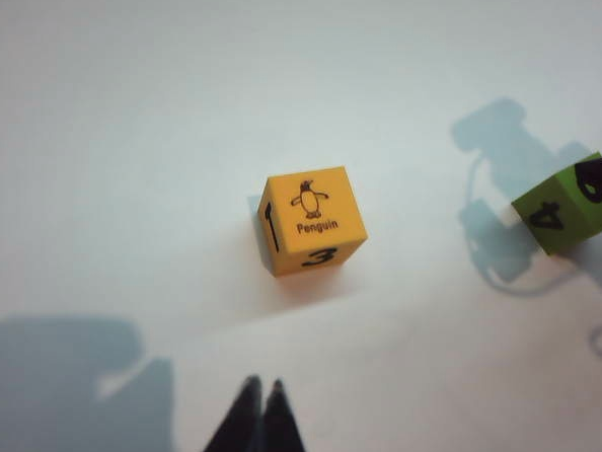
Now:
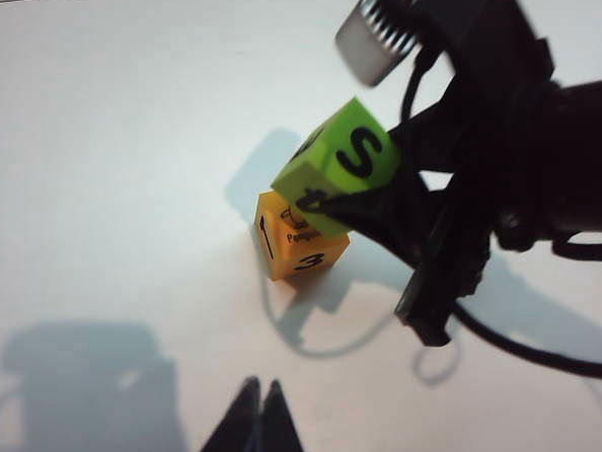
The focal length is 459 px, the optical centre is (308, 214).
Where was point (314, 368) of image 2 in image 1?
[320, 375]
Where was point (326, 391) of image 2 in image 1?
[333, 401]
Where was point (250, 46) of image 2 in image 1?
[261, 21]
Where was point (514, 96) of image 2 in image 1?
moved
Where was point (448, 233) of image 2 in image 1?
moved
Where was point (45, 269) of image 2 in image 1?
[23, 251]
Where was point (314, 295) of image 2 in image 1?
[323, 294]
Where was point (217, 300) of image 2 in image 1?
[215, 295]
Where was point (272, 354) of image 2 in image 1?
[273, 357]
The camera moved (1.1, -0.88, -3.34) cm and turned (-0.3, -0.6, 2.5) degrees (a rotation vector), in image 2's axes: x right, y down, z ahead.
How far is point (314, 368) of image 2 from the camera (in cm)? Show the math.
In image 1: (320, 375)
Lens distortion: small
Corrected for the turn = (320, 375) rotated by (0.3, 0.6, -2.5) degrees = (332, 372)
Shift in x = 332 - 314 = 18 px
Pixels from centre = 332 - 308 = 24 px
Depth = (focal length × move right - pixels from centre × move ahead) / shift = (459 × 1.1 - 24 × (-3.34)) / 18 = (504.9 - (-80.16)) / 18 = 585.06 / 18 = 32.5 cm
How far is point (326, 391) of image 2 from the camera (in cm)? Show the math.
In image 1: (333, 401)
Lens distortion: small
Corrected for the turn = (333, 401) rotated by (0.3, 0.6, -2.5) degrees = (346, 397)
Shift in x = 346 - 326 = 20 px
Pixels from centre = 346 - 308 = 38 px
Depth = (focal length × move right - pixels from centre × move ahead) / shift = (459 × 1.1 - 38 × (-3.34)) / 20 = (504.9 - (-126.92)) / 20 = 631.82 / 20 = 31.6 cm
